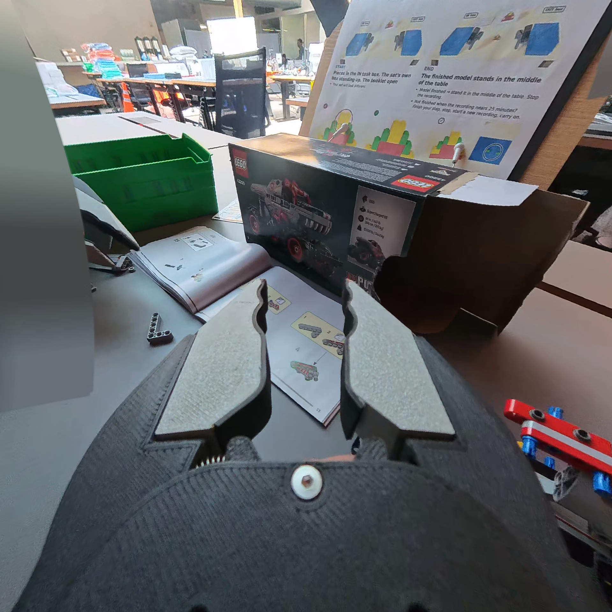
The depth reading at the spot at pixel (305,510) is 46 mm.
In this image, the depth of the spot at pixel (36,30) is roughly 4372 mm.
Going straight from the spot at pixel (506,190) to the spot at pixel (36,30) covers 7822 mm.
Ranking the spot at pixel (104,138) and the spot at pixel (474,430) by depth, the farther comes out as the spot at pixel (104,138).
